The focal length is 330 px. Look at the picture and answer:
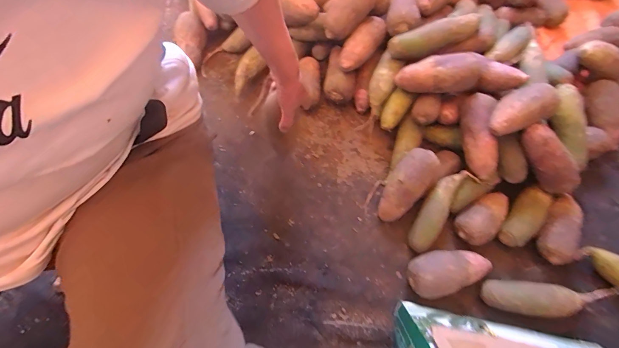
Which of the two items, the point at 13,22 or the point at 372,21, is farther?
the point at 372,21

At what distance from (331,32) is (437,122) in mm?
302

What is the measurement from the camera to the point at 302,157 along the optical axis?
73.3 cm

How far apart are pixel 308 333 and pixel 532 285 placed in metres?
0.425

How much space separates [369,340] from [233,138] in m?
0.499

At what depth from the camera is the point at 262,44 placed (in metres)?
0.472

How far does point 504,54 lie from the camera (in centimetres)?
72.2

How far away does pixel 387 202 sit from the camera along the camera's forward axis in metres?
0.660

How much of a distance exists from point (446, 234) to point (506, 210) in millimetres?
123

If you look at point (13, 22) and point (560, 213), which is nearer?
point (13, 22)

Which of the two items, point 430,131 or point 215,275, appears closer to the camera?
point 215,275

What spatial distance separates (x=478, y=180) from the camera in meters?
0.668

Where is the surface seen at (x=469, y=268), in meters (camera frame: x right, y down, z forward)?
(0.294, 0.173, 0.603)

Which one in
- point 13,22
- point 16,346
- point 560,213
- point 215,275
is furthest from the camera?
point 560,213

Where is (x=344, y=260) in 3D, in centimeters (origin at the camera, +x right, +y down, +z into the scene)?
(7.1, 17.3, 65.8)

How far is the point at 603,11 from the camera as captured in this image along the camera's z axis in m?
0.918

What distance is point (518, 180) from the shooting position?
664mm

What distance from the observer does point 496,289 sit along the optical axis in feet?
1.998

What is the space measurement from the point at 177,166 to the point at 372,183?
0.479 meters

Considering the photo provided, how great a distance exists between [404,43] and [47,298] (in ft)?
2.764

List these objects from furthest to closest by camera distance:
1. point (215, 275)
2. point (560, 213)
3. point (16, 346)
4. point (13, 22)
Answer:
1. point (560, 213)
2. point (16, 346)
3. point (215, 275)
4. point (13, 22)

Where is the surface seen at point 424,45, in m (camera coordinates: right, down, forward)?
(0.240, -0.268, 0.687)

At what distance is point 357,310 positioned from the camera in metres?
0.624
